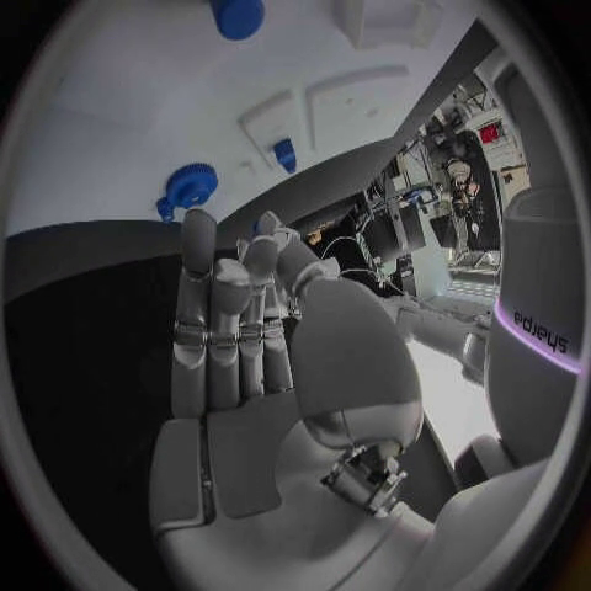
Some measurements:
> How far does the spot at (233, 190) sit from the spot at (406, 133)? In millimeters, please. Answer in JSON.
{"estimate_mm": 338}
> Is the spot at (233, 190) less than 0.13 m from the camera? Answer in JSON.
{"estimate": false}
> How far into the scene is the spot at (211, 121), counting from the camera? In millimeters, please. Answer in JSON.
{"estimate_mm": 97}
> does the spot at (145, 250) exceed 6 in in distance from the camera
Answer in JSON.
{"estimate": true}
